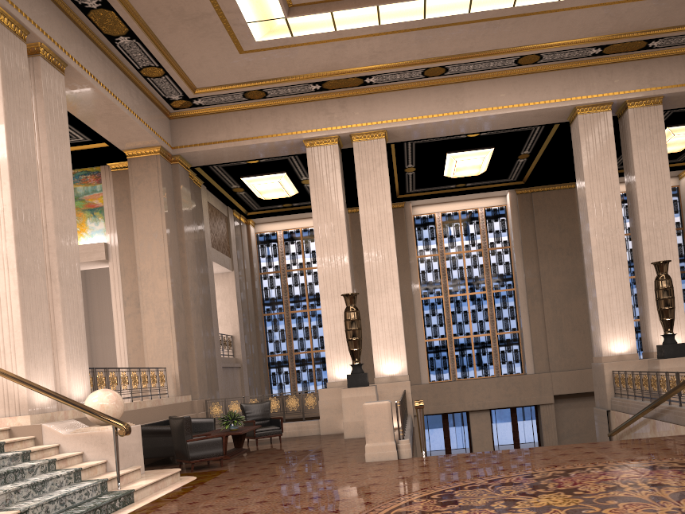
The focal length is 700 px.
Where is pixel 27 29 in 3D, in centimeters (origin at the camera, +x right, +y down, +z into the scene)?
(-431, -308, 1022)

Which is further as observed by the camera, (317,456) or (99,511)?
(317,456)

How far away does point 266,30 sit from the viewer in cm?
1288

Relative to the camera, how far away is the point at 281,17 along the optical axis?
1248 cm

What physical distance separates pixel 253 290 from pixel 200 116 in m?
7.50

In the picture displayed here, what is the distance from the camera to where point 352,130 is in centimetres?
1544

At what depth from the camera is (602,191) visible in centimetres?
1485

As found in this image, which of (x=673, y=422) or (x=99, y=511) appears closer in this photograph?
(x=99, y=511)

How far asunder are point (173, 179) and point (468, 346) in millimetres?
10709

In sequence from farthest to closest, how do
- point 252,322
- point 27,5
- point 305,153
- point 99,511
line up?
point 252,322, point 305,153, point 27,5, point 99,511

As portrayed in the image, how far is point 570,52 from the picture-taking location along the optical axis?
14.7 m

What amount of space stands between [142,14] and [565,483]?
386 inches

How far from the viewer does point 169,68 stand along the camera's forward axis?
1377 centimetres

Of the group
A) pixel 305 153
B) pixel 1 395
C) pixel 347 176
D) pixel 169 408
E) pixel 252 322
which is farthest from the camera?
pixel 252 322

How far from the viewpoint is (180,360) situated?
14.7 meters

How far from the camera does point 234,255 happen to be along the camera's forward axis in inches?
810

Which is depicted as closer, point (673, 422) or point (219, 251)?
point (673, 422)

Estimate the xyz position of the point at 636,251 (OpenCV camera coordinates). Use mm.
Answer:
(6288, -106, 15035)

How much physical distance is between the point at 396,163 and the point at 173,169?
5.78 m

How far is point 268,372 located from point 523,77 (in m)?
12.0

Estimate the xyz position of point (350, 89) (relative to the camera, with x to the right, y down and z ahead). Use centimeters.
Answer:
(18, -351, 1550)

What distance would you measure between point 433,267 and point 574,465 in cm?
1501

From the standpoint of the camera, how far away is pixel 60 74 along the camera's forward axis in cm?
1116
